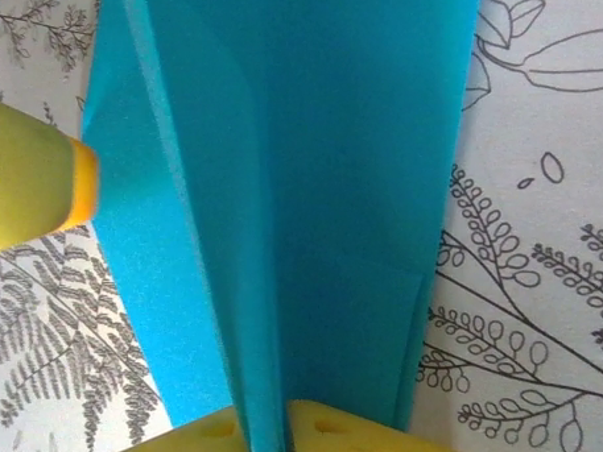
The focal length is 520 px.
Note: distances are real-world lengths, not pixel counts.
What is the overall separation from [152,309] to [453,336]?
67 mm

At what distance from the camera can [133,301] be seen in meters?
0.12

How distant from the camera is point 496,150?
0.08 m

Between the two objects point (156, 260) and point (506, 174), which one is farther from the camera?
point (156, 260)

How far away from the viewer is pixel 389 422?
84 mm

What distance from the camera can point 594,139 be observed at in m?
0.07

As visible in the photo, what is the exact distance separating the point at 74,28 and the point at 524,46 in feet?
0.39

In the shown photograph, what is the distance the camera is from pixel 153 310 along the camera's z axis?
116mm

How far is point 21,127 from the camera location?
6.9 centimetres

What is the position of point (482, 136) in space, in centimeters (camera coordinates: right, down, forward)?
(2.7, -1.4, 8.0)

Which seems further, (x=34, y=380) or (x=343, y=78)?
(x=34, y=380)

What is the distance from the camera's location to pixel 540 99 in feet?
0.25

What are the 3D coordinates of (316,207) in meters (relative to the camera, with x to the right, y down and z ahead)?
(0.002, -0.003, 0.088)

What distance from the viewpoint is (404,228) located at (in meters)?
0.08

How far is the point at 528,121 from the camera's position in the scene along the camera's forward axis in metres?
0.08

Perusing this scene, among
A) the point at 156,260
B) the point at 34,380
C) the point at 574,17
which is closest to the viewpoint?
the point at 574,17

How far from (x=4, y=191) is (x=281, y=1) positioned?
0.05m

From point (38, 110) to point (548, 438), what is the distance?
0.491ft

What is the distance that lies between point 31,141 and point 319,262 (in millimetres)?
48

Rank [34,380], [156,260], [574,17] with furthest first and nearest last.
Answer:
1. [34,380]
2. [156,260]
3. [574,17]

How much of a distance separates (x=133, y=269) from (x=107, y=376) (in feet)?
0.10

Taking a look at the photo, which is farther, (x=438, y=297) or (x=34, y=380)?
(x=34, y=380)

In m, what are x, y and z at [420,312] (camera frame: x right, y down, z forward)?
(0.018, 0.014, 0.082)
